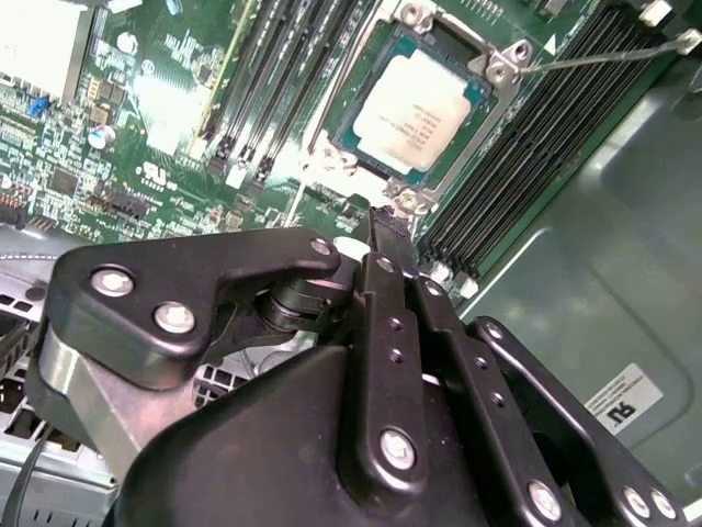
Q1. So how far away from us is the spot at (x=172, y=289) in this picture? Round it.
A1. 8 cm.

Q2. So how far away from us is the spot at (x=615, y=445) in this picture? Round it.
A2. 10 cm.

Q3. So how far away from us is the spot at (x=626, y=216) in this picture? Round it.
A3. 19 cm.

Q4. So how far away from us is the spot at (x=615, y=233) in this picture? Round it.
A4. 19 cm.

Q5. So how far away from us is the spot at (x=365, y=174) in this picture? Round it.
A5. 21 cm.

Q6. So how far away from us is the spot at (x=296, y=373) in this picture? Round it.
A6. 8 cm.

